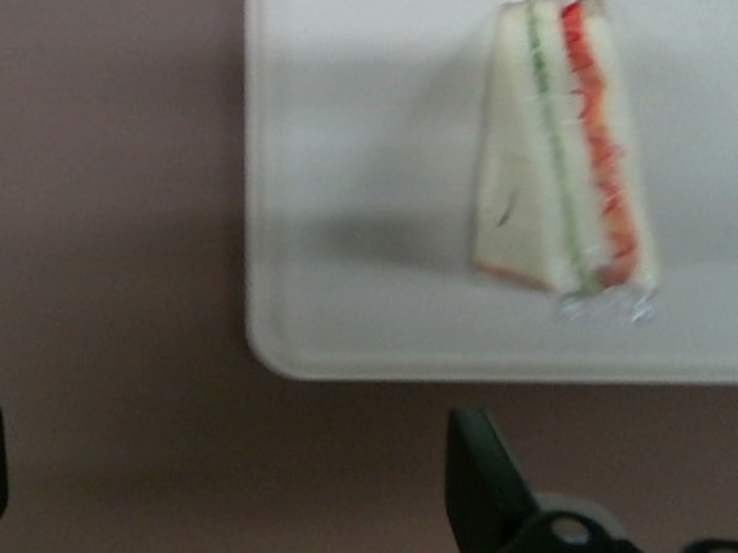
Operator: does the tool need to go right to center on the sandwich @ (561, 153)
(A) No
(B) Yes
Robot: B
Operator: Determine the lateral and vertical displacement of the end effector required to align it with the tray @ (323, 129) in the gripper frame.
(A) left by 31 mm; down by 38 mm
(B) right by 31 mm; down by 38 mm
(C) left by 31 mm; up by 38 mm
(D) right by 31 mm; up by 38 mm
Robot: D
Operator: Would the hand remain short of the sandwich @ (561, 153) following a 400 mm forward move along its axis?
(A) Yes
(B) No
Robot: B
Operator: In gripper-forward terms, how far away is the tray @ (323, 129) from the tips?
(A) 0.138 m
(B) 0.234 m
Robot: B
